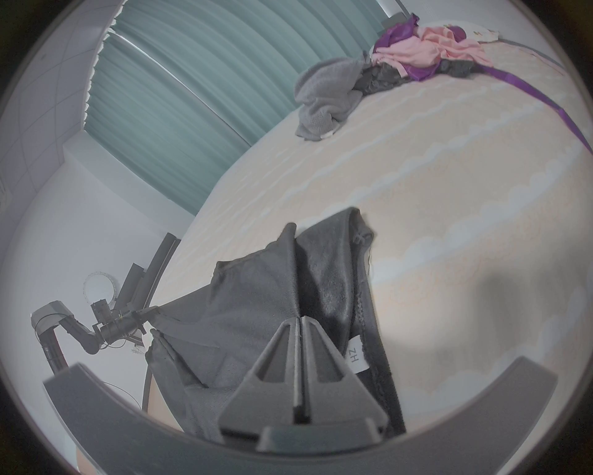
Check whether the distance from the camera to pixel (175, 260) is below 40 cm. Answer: No.
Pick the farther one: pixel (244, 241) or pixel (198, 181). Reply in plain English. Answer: It would be pixel (198, 181).
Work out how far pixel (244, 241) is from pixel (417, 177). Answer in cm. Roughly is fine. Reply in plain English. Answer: ~23 cm
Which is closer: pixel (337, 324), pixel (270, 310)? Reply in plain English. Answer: It's pixel (337, 324).
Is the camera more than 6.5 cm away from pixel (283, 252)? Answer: Yes.
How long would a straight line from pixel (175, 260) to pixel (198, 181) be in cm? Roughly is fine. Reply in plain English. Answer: That's roughly 166 cm.
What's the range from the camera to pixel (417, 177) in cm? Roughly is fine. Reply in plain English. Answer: About 11 cm from the camera.
